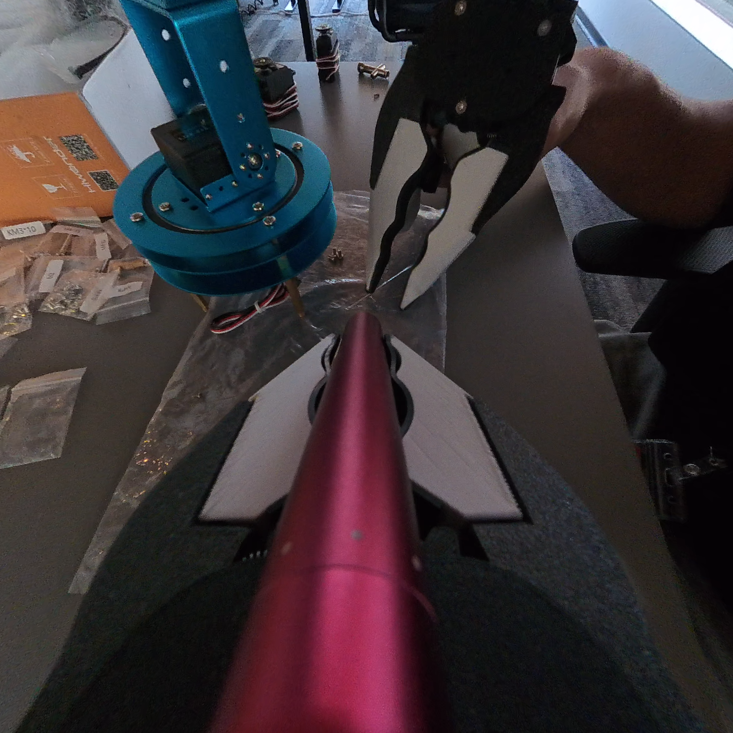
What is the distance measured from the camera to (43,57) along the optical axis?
29.6 centimetres

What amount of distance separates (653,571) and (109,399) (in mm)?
309

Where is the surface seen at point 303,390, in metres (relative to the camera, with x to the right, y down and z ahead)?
(-0.020, 0.008, 0.097)

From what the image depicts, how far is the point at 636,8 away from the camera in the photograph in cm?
193.4

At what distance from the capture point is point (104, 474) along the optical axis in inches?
6.77

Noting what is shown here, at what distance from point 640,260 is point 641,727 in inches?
17.50

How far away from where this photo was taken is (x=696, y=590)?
25.4 cm

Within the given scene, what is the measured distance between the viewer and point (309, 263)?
181mm

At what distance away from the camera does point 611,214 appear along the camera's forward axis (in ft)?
4.594

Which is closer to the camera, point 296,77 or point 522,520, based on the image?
point 522,520

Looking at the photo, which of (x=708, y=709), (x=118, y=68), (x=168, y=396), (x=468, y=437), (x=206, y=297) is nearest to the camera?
(x=468, y=437)

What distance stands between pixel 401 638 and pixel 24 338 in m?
0.309

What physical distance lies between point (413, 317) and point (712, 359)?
293 millimetres

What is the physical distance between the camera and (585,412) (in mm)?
181

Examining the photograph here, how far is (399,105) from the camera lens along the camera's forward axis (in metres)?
0.181

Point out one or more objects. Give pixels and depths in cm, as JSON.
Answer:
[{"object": "dark table", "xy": [515, 357], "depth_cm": 20.0}, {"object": "orange booklet", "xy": [47, 159], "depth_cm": 23.5}, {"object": "red screwdriver", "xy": [357, 456], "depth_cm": 6.5}]

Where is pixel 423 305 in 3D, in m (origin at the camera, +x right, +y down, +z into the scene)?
(0.041, -0.044, 0.222)

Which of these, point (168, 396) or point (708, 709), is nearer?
point (708, 709)
